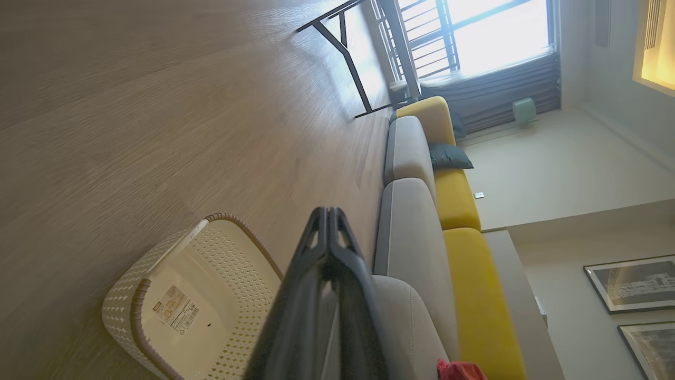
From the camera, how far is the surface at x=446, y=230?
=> about 6.8 ft
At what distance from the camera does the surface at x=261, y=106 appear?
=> about 2.8 ft
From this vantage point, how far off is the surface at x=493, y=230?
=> about 7.4 ft
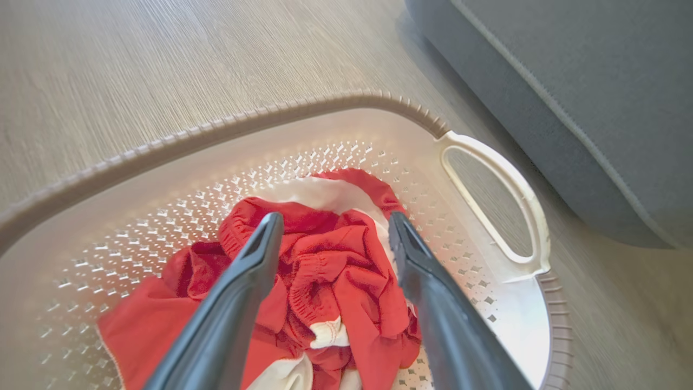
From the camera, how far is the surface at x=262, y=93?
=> about 1.2 ft
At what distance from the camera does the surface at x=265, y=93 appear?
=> about 1.2 ft
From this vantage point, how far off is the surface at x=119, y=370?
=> about 0.5 ft
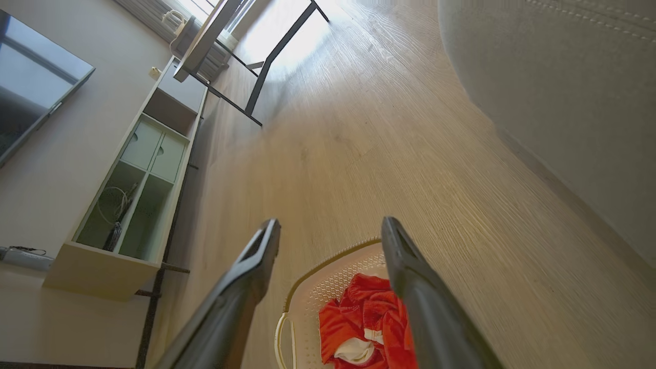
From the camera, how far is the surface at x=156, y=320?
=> about 4.4 ft
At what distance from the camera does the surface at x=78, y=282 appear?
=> about 3.7 ft
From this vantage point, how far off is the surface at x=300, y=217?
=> about 2.8 ft
